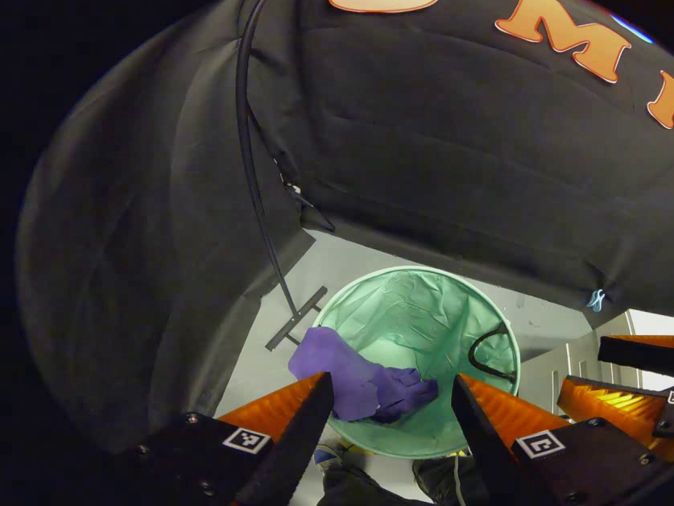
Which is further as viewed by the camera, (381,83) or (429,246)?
(429,246)

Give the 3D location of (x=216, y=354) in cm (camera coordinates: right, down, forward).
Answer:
(-52.6, 44.7, 90.8)

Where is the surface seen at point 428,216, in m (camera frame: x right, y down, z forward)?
(0.327, -0.156, 0.883)

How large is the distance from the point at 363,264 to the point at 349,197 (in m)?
0.33

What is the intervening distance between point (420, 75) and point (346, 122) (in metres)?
0.28

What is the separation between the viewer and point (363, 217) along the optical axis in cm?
103.6

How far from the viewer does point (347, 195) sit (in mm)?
971

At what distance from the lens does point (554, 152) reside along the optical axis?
46.9 centimetres

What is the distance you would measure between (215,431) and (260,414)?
0.099 ft

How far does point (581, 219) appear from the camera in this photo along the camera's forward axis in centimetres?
54.4

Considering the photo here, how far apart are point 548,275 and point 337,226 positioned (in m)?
0.96

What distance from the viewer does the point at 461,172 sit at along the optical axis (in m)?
0.68

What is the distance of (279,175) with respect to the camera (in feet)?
3.28

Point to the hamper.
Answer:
(475, 300)

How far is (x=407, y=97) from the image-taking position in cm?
55.2

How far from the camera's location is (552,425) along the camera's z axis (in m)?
0.06

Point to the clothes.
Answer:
(358, 375)

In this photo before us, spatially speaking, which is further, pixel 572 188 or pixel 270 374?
pixel 270 374

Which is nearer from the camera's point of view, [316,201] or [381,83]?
[381,83]
